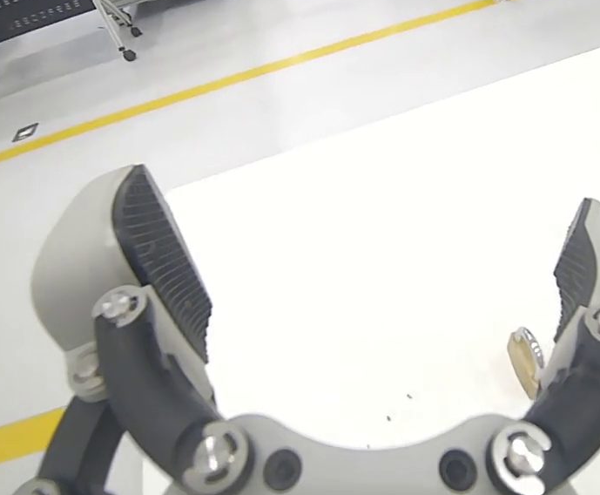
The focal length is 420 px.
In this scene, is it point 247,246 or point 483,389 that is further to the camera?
point 247,246

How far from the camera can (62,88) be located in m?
2.481

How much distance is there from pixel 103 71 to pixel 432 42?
1.879 meters

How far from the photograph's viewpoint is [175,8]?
110.56 inches

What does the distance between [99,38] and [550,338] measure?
3.241m

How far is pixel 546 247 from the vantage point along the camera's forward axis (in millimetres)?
377

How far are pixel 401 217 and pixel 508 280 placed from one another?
0.425 ft

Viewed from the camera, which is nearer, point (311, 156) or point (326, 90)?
point (311, 156)

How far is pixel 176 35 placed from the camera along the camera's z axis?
2526 mm

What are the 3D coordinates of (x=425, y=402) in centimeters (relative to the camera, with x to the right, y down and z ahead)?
(10.2, 12.7, 34.7)

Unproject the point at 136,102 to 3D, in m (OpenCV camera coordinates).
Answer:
(-0.822, -0.727, 2.161)

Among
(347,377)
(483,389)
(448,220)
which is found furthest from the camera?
(448,220)

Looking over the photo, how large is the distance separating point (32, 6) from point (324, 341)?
2848mm

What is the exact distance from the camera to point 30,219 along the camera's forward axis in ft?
5.985

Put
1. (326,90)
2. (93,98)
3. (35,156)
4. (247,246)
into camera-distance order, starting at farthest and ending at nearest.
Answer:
(93,98)
(35,156)
(326,90)
(247,246)

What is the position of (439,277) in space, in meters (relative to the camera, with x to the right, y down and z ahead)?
(0.134, 0.030, 0.397)

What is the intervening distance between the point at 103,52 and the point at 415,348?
293.1 cm

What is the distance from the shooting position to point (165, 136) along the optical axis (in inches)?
74.93

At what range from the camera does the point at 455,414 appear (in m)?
0.335

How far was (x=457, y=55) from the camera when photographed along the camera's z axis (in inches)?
66.39

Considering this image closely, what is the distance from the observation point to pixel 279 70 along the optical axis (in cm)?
199.1

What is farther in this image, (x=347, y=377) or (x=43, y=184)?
(x=43, y=184)

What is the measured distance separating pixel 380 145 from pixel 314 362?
274 millimetres
